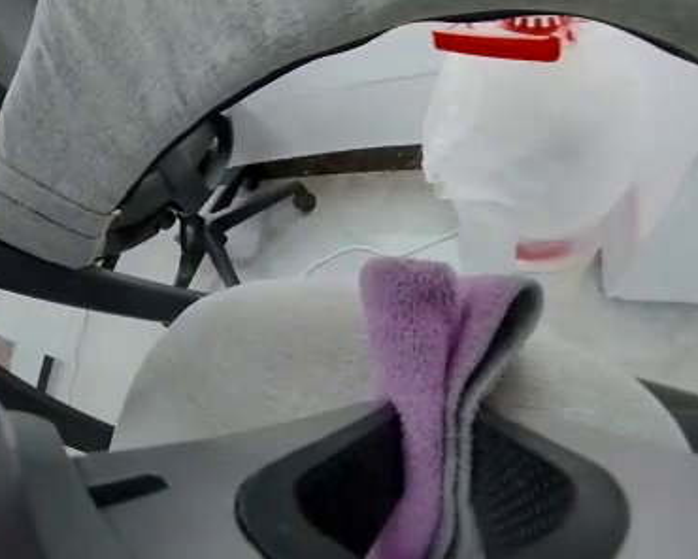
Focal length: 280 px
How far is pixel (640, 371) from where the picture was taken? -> I'd estimate 13.6 inches.
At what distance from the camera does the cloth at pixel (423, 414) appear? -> Somewhere near 3.5 inches.
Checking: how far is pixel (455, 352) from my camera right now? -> Pixel (455, 352) sits about 3.5 inches away.
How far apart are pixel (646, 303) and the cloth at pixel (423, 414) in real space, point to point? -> They're about 24.6 inches apart.
